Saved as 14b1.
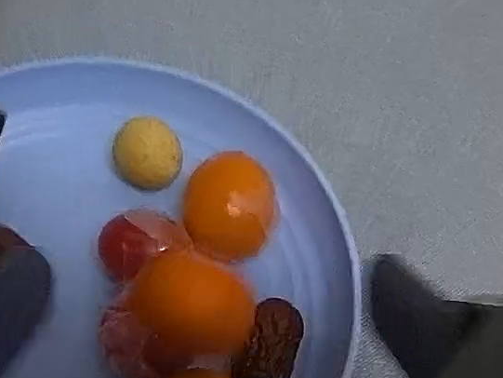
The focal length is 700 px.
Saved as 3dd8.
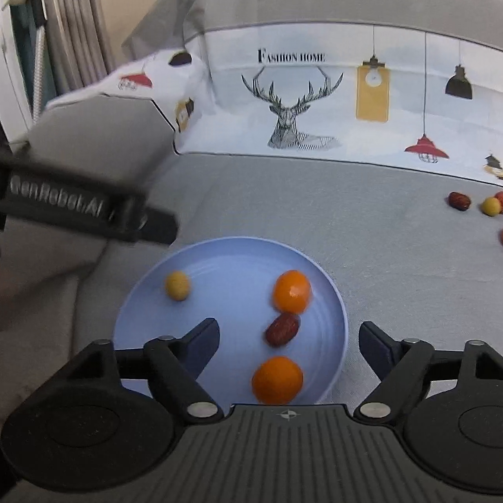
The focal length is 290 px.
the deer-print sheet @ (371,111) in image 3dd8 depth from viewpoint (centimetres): 47.5
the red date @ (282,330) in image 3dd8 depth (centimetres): 22.8
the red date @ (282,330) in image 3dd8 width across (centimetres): 2.1
